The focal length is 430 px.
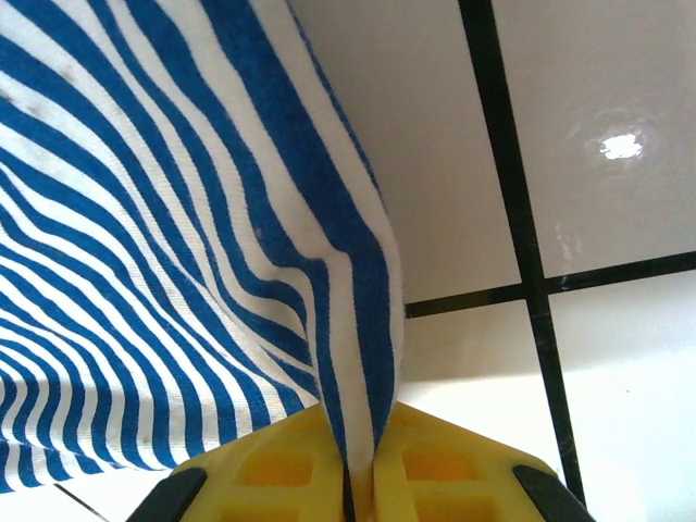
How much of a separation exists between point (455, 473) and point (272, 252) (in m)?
0.05

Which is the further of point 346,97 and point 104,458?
point 104,458

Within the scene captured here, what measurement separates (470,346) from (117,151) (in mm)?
78

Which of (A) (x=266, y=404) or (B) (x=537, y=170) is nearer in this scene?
(B) (x=537, y=170)

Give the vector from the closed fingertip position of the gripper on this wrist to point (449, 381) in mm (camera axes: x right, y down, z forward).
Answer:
(22, -8, 6)

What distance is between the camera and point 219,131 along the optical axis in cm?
6.6

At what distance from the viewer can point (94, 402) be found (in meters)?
0.13

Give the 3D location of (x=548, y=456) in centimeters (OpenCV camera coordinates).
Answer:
(5.2, 4.9, 11.0)

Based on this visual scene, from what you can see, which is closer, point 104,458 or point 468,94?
point 468,94

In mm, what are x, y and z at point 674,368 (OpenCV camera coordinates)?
(66, 21, 85)

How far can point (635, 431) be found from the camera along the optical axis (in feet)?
0.32

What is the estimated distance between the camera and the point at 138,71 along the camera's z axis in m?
0.06

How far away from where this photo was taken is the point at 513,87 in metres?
0.06

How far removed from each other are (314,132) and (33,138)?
0.181 feet

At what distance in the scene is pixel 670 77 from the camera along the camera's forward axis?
0.06 m

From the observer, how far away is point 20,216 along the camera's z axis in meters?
0.09

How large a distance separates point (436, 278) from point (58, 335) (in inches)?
4.06

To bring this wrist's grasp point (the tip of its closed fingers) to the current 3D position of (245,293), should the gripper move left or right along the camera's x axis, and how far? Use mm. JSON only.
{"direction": "left", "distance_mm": 22}

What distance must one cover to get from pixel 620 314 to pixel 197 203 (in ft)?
0.26

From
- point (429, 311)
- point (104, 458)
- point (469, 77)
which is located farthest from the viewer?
point (104, 458)

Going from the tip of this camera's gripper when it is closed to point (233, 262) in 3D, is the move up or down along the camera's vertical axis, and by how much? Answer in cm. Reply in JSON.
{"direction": "up", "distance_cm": 3.5}

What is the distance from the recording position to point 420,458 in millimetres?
70

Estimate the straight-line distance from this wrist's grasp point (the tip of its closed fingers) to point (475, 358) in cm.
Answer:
2.9

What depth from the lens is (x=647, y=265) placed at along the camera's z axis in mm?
73

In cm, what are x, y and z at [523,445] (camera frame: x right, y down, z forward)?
(4.5, 4.6, 10.9)

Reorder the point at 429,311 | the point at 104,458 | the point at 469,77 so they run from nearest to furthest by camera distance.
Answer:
the point at 469,77 < the point at 429,311 < the point at 104,458

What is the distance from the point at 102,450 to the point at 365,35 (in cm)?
13.8
